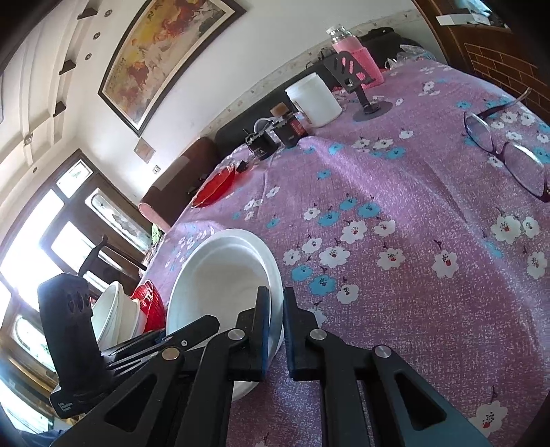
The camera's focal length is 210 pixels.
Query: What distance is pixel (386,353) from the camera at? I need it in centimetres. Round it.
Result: 6 centimetres
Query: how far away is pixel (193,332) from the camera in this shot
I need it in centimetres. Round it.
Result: 16 centimetres
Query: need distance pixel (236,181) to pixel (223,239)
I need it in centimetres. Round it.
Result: 36 centimetres
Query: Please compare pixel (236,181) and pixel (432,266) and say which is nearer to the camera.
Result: pixel (432,266)
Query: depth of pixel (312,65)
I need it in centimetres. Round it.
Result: 120 centimetres
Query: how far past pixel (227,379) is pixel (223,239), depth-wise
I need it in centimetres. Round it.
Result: 11 centimetres
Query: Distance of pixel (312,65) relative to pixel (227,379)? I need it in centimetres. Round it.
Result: 181 centimetres
